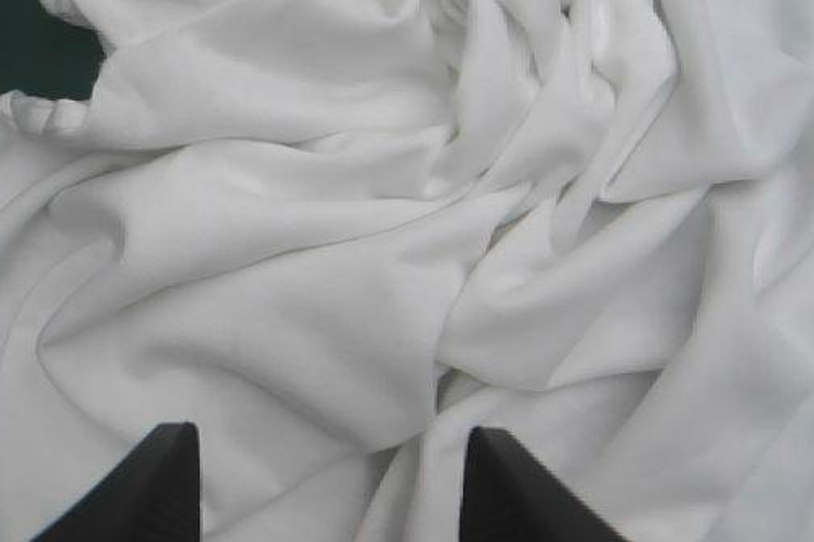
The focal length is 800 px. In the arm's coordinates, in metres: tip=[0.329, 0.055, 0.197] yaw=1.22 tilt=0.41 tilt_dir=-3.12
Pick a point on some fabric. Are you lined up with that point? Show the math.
Fabric: at (394, 187)
Where the gripper would land: (385, 390)
Error right in the image ~ 0.002 m
Error up in the image ~ 0.059 m
Image right, in the arm's axes = (cos(yaw), sin(yaw)) = (cos(1.22), sin(1.22)) = (0.344, 0.939)
Image up, in the arm's axes = (-sin(yaw), cos(yaw)) = (-0.939, 0.344)
Move = error right * image right + error up * image up = 0.002 * (0.344, 0.939) + 0.059 * (-0.939, 0.344) = (-0.055, 0.022) m
New position = tip + move = (0.329, 0.055) + (-0.055, 0.022) = (0.274, 0.077) m
Length of the move = sqrt((-0.055)**2 + 0.022**2) = 0.059 m
Lined up (within 0.02 m)? 0.059 >= 0.02, so no
